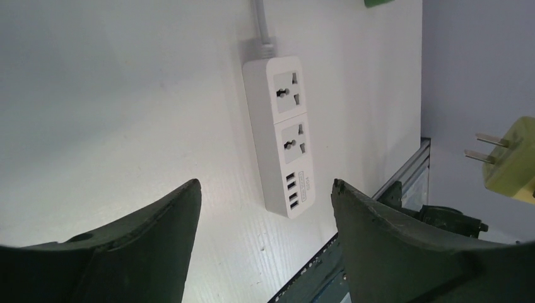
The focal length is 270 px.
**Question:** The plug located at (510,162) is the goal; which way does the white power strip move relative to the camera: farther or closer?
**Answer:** Closer

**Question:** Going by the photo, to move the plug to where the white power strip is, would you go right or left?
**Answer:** Left

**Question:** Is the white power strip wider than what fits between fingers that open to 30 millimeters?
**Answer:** Yes

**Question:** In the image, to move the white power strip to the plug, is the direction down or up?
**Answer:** Down

